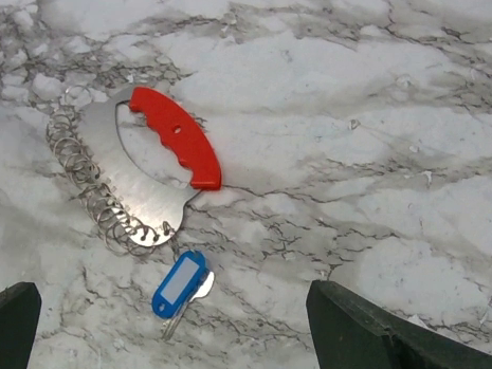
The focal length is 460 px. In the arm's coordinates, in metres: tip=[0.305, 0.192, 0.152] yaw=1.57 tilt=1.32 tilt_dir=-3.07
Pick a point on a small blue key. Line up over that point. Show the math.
Small blue key: pixel (183, 278)
Spot straight below the gripper: (252, 357)
Offset right in the picture: about -0.039 m
Offset up in the picture: about 0.051 m
Picture right, in the arm's axes = (cos(yaw), sin(yaw)) = (cos(1.57), sin(1.57)) = (0.001, 1.000)
Picture up, in the arm's axes = (-sin(yaw), cos(yaw)) = (-1.000, 0.001)
Move = offset right * picture right + offset up * picture up = -0.039 * (0.001, 1.000) + 0.051 * (-1.000, 0.001) = (-0.051, -0.039) m
New position = tip + move = (0.305, 0.192) + (-0.051, -0.039) = (0.254, 0.153) m
Distance to move = sqrt((-0.051)^2 + (-0.039)^2) = 0.064 m
Lined up before the move (within 0.02 m)? 0.064 >= 0.02, so no
